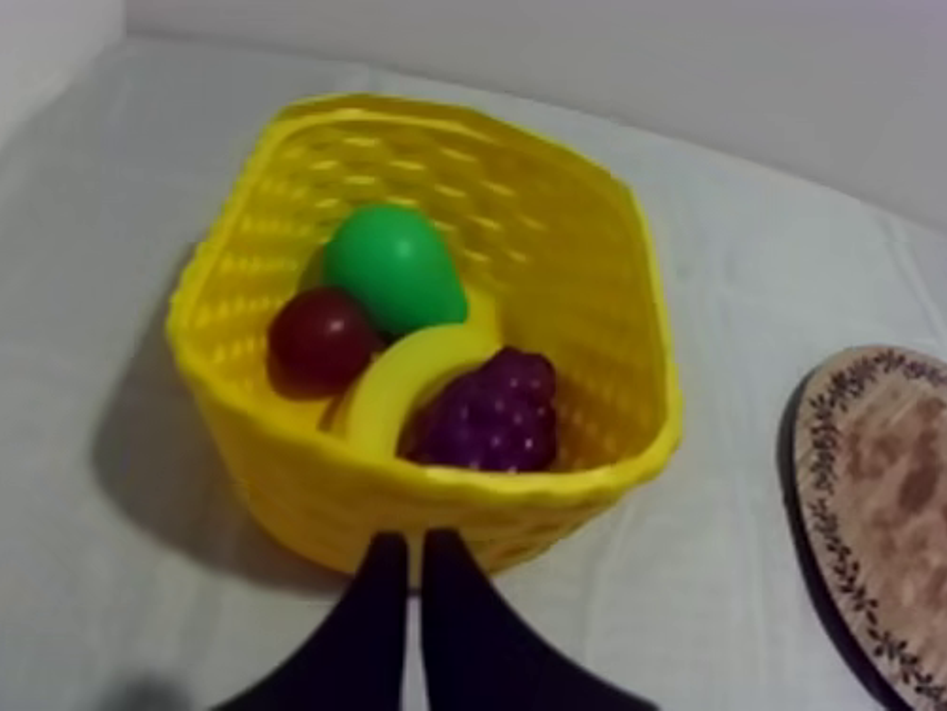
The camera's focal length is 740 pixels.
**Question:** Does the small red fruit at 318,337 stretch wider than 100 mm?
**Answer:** no

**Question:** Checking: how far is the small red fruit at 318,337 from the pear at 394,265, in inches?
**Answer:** 2.1 in

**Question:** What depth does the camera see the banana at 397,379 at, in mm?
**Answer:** 335 mm

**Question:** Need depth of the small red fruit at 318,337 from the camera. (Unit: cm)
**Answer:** 33.5 cm

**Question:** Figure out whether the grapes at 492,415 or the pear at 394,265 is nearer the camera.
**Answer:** the grapes

